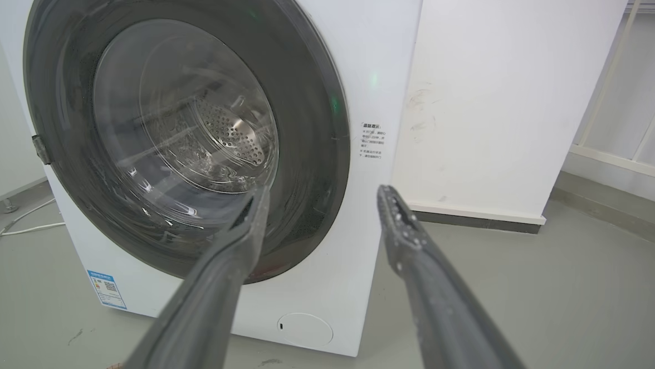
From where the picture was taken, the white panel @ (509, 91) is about 83 centimeters away.
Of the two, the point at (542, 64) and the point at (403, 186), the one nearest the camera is the point at (542, 64).
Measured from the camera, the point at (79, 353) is 56 centimeters away.
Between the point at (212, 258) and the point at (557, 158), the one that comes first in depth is the point at (212, 258).
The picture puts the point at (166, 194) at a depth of 47 centimeters.
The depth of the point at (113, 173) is 43 centimeters.
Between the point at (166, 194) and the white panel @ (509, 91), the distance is 96 centimeters.
